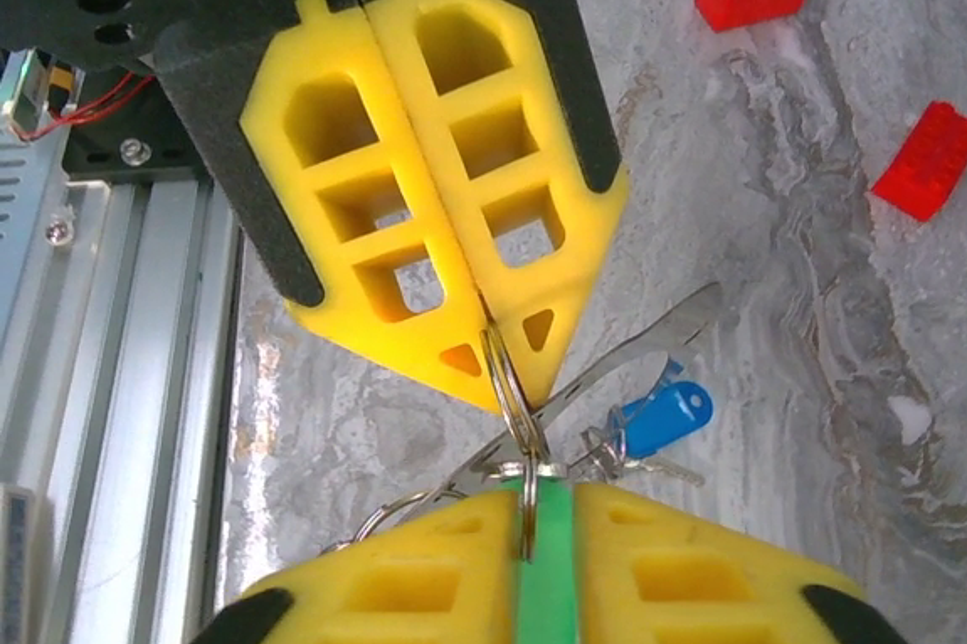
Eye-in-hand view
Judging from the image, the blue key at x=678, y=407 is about 4 cm long.
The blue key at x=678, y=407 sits 27 cm from the camera.
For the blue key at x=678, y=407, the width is 2 cm.
